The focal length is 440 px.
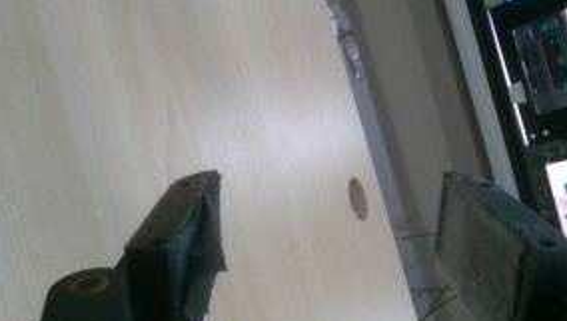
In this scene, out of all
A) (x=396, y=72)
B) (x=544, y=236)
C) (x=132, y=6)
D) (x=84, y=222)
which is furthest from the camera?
(x=396, y=72)

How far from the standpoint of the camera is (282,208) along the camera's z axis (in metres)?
0.354

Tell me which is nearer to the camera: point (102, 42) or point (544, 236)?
point (544, 236)

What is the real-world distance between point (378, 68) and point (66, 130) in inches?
77.70

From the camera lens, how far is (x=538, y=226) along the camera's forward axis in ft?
0.248

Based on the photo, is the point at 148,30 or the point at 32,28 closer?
the point at 32,28

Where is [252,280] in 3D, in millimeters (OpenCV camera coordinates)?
(-21, 83, 298)

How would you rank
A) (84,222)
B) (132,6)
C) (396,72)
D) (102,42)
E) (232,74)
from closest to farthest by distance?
1. (84,222)
2. (102,42)
3. (132,6)
4. (232,74)
5. (396,72)

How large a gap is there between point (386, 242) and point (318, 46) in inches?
10.28

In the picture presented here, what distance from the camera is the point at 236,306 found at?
0.906 feet

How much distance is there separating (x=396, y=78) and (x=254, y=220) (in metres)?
1.846

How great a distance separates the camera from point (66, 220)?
19.1cm

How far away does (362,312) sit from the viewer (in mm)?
444

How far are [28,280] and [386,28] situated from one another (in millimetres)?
2022

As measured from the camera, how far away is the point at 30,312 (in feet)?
0.554

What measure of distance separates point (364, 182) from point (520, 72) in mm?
1586

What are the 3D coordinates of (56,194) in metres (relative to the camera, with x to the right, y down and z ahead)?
(-0.099, 0.015, 0.189)

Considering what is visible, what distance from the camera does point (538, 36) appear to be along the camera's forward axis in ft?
5.700

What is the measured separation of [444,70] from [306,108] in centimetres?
169.1

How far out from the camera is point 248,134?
33.5 centimetres

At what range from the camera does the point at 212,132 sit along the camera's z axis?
0.296m

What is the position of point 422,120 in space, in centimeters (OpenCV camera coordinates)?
(64.9, -18.6, 202.7)
